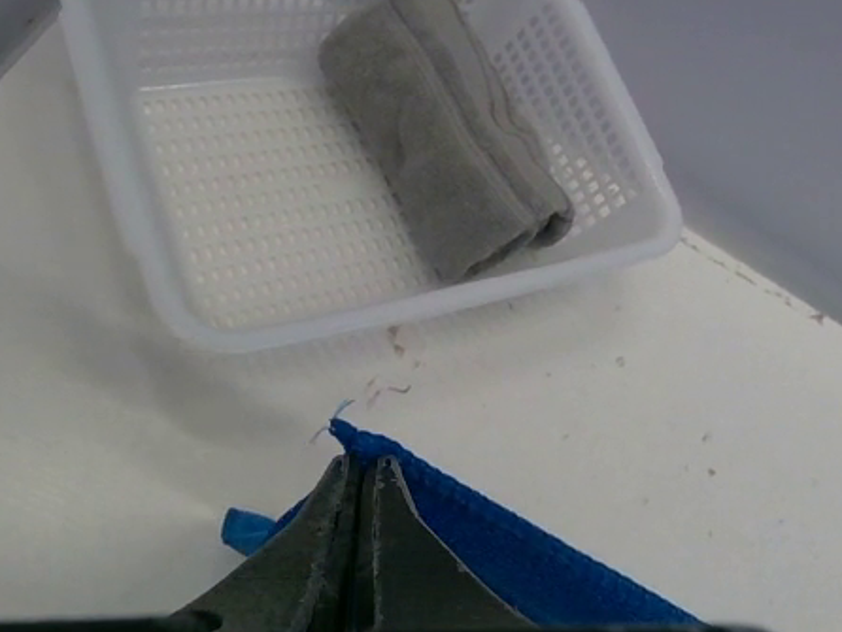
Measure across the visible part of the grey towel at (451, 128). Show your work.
Real size ≈ 10.0 cm
Opposite edges: (380, 167), (508, 98)
Size in the image = √((508 - 380)² + (167 - 98)²) = 145 px
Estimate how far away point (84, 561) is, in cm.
38.3
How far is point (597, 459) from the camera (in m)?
0.523
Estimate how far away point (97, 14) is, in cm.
39.9
